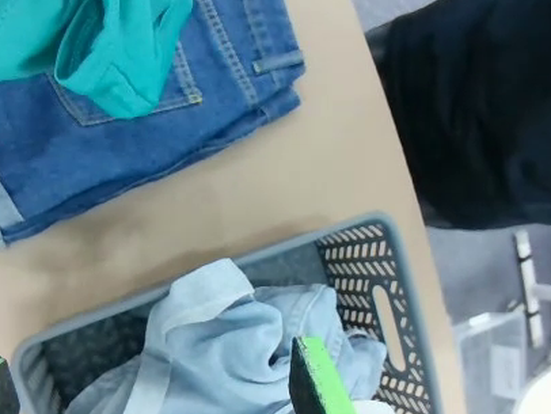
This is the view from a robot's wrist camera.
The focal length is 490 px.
Check if the point at column 326, row 46 is closer to camera than the point at column 44, row 266.
No.

Could you work out the distance between the point at column 44, row 266 and the point at column 154, row 124?
About 16.0 centimeters.

From the camera, how far is the point at column 361, row 197?
About 51.8 centimeters.

